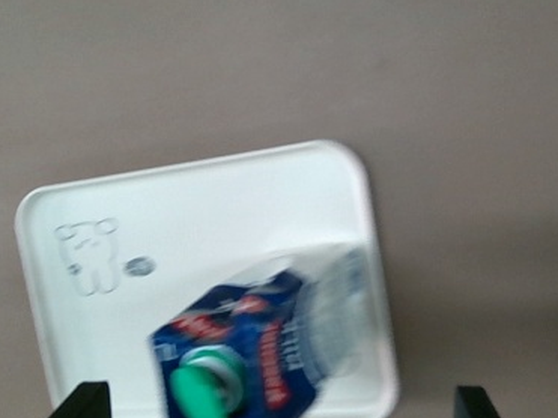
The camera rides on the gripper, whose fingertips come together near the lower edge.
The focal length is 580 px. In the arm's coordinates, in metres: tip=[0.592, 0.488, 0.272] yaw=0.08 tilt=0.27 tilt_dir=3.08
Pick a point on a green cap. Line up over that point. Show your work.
Green cap: at (208, 381)
Going straight down, the gripper lands at: (408, 241)
Error right in the image ≈ -0.066 m
Error up in the image ≈ -0.033 m
Image right, in the arm's axes = (cos(yaw), sin(yaw)) = (cos(0.08), sin(0.08)) = (0.997, 0.080)
Image up, in the arm's axes = (-sin(yaw), cos(yaw)) = (-0.080, 0.997)
Move = error right · image right + error up · image up = -0.066 · (0.997, 0.080) + (-0.033) · (-0.080, 0.997) = (-0.063, -0.038) m
Goal = tip + move = (0.592, 0.488) + (-0.063, -0.038) = (0.529, 0.450) m
Distance to move = √((-0.063)² + (-0.038)²) = 0.074 m
Lined up already (within 0.02 m)? 0.074 ≥ 0.02, so no
